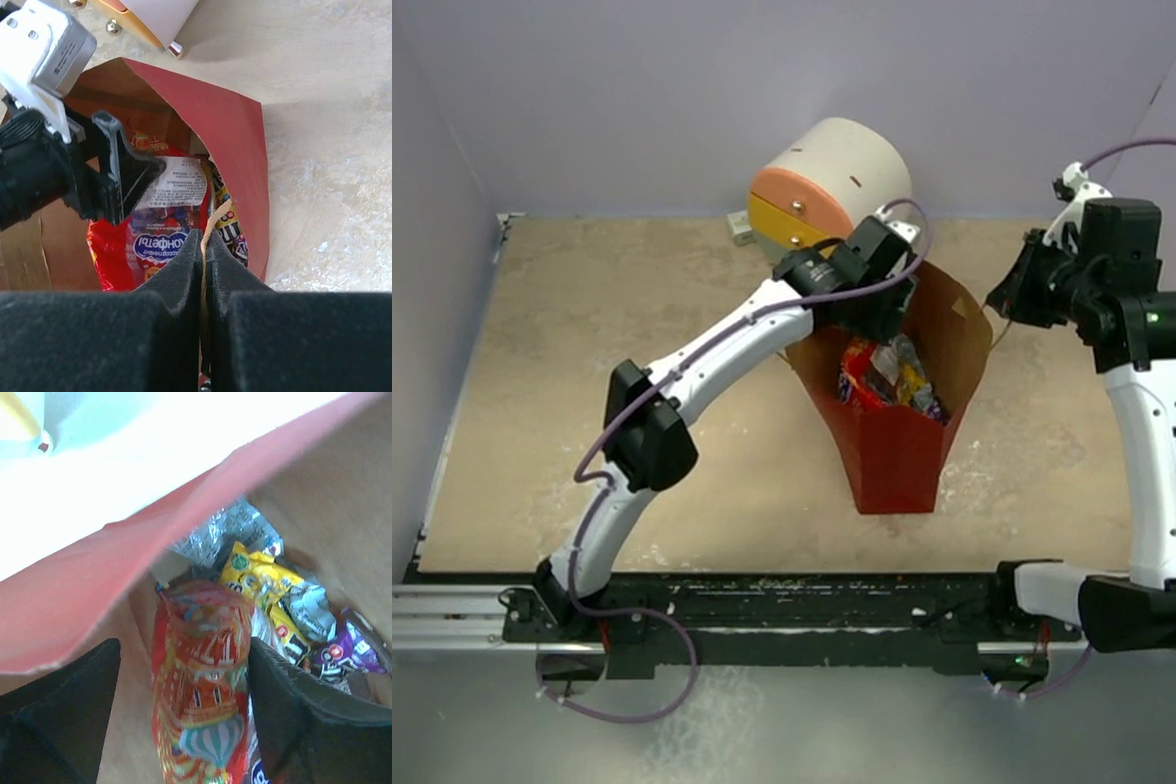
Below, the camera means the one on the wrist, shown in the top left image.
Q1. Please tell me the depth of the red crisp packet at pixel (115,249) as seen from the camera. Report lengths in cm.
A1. about 33.6cm

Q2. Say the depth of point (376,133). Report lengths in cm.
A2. about 40.2cm

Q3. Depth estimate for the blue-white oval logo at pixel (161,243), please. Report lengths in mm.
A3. about 361mm

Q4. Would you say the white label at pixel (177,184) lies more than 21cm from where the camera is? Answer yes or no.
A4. yes

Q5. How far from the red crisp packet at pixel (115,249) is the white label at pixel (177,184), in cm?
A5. about 9.7cm

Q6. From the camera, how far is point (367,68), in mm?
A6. about 406mm

